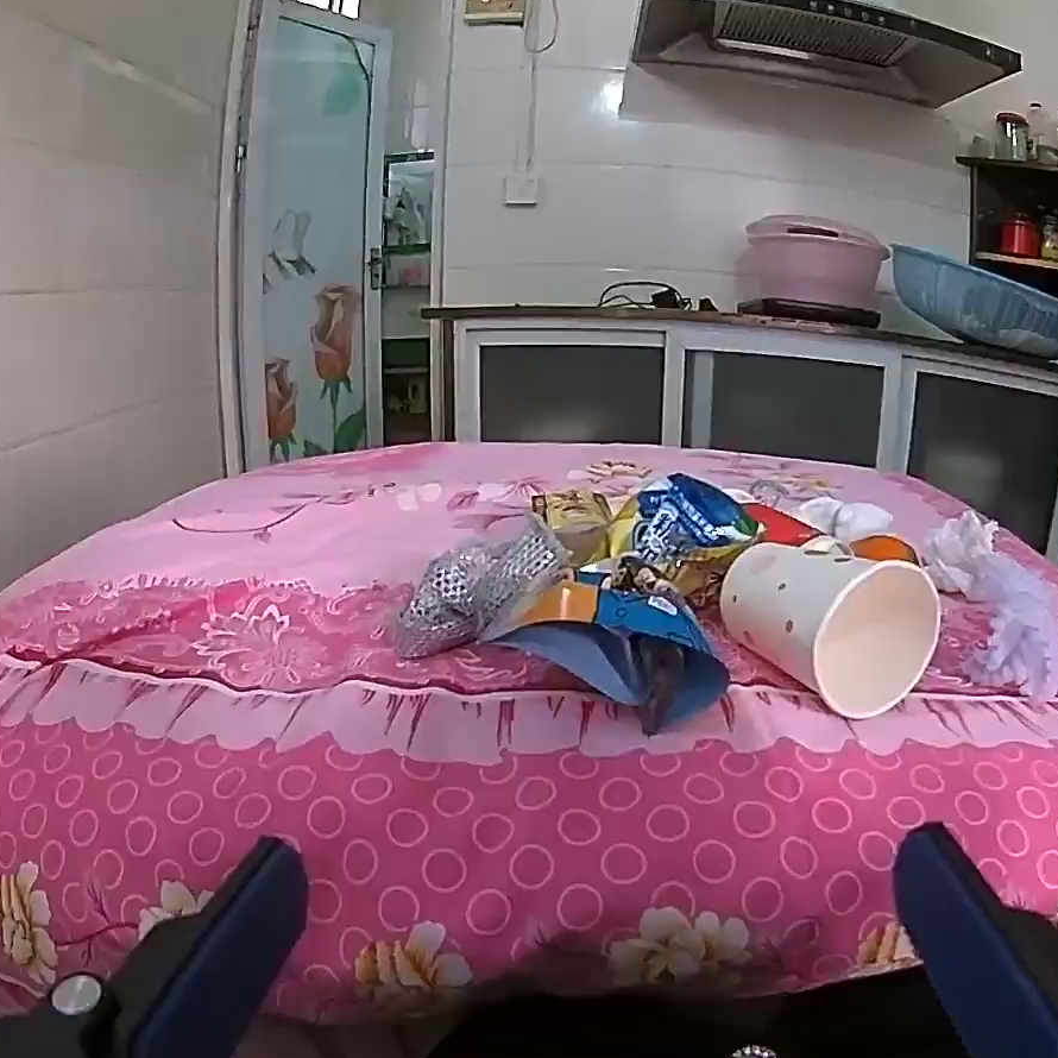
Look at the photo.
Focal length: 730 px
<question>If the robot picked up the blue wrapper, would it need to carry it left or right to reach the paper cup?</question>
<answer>right</answer>
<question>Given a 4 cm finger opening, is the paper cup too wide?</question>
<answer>yes</answer>
